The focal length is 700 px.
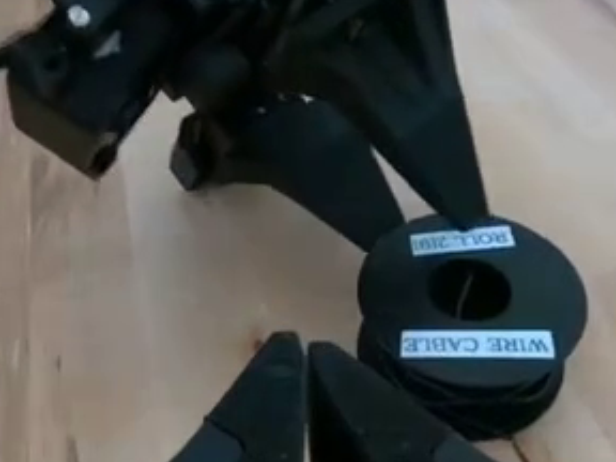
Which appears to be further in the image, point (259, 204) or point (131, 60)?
point (259, 204)

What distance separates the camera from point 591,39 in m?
0.366

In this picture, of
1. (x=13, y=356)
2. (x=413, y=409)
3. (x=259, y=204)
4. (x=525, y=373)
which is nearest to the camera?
(x=413, y=409)

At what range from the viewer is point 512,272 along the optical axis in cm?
21.8

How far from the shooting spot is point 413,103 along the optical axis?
0.200 metres

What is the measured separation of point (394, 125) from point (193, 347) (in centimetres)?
10.8

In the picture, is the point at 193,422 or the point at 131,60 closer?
the point at 131,60

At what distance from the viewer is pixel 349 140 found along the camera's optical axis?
0.260m

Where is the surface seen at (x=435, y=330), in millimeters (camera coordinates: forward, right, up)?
(204, 36, -29)

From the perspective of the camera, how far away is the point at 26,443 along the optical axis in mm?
221

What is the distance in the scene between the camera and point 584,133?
0.315 meters

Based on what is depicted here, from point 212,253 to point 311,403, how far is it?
0.632ft

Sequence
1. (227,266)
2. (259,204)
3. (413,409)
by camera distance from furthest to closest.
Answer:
(259,204) > (227,266) > (413,409)

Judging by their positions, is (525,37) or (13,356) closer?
(13,356)

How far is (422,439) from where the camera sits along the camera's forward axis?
0.073 metres

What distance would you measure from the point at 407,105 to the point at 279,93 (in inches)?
2.85

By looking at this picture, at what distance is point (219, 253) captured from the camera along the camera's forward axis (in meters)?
0.277

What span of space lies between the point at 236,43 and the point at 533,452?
6.19 inches

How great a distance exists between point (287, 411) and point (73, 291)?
0.210 meters

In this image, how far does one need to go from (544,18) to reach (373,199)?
0.193 meters

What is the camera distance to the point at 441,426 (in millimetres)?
77

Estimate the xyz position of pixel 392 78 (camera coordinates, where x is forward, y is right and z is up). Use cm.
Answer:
(19.9, 2.3, 4.3)

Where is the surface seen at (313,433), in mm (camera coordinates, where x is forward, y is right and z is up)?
(91, 0, -27)
